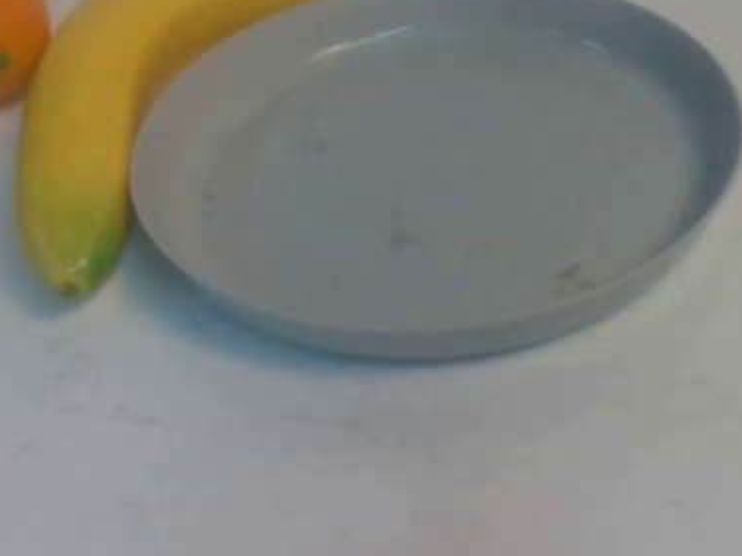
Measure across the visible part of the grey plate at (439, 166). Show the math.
Physical span ≈ 17.8 cm
Edge pixels: (133, 167), (733, 167)
Span in pixels = 733 - 133 = 600 px
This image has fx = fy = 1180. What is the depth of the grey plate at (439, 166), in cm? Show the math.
Depth = focal length × physical span / span in pixels = 1180 × 17.8 / 600 = 35.0 cm
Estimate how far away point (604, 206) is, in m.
0.350
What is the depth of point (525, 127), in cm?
38.4
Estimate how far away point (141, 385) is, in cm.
30.8
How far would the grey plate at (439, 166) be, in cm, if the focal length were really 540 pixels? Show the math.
Depth = focal length × physical span / span in pixels = 540 × 17.8 / 600 = 16.0 cm
